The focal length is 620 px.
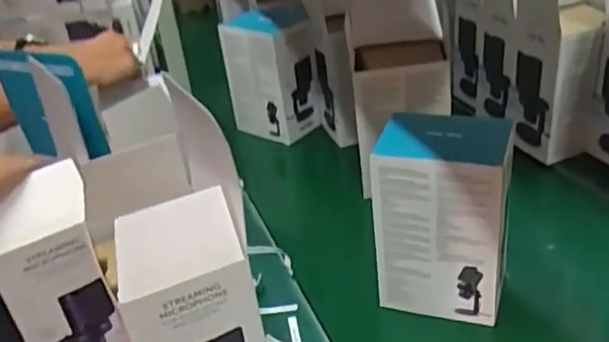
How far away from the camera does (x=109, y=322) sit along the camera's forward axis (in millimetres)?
701

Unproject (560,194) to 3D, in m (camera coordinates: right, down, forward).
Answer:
(0.417, 0.038, 0.989)

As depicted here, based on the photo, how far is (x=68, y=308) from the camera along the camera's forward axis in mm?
662

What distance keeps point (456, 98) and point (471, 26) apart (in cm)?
16.1

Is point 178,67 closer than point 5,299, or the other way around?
point 5,299

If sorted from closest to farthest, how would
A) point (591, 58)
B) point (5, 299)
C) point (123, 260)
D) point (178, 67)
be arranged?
point (123, 260) < point (5, 299) < point (591, 58) < point (178, 67)

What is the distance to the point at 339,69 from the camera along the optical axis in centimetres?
112.8

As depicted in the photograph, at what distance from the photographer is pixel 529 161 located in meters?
1.08

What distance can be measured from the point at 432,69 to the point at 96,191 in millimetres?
530

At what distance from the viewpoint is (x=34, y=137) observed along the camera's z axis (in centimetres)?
75.8

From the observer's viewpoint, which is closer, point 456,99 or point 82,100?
point 82,100

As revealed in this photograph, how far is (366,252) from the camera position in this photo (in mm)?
1294

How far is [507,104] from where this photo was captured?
1140mm

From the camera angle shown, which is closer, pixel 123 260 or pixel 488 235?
pixel 123 260

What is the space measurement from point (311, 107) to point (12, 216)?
737mm

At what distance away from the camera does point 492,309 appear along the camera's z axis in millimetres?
758

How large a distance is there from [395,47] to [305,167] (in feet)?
1.08

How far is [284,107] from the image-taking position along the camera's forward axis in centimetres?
127.2

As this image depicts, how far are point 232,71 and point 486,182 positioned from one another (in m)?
0.71

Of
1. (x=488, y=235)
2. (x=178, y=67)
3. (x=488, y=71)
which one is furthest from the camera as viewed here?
(x=178, y=67)

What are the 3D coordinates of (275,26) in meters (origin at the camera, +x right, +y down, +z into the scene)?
(-0.053, -0.270, 1.160)

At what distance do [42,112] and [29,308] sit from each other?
8.79 inches

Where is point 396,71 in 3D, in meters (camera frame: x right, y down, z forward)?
(0.140, -0.151, 0.937)
